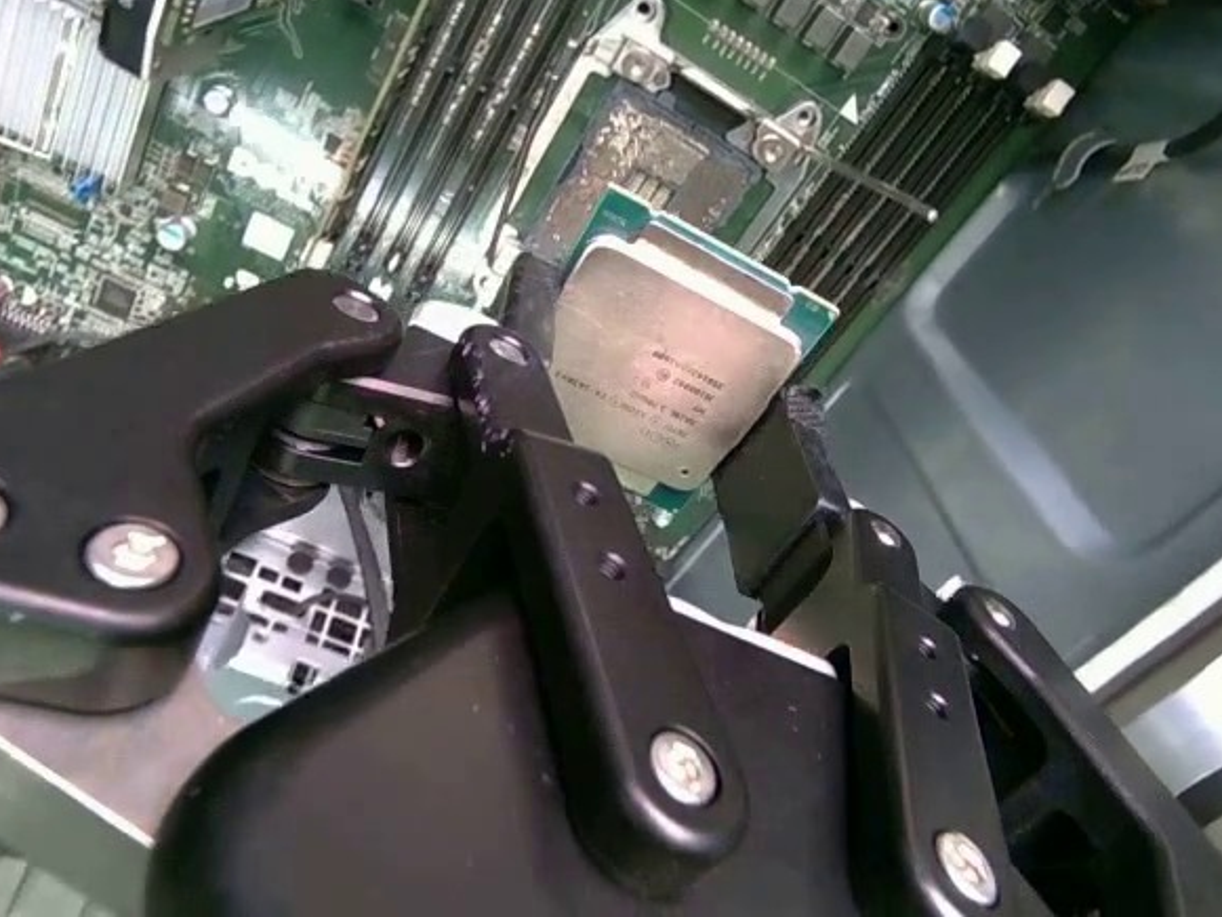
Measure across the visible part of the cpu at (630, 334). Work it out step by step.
Physical size ≈ 4.3 cm
Edges: (558, 292), (764, 411)
Size in pixels = sqrt((764 - 558)^2 + (411 - 292)^2) = 238 px
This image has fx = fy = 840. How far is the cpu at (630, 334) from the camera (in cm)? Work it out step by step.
Distance from the camera = focal length * physical size / size in pixels = 840 * 4.3 / 238 = 15.2 cm
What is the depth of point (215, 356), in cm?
8.4
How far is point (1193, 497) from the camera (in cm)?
16.0
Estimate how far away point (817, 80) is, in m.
0.237
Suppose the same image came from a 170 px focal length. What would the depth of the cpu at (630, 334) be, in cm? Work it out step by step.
Distance from the camera = focal length * physical size / size in pixels = 170 * 4.3 / 238 = 3.1 cm
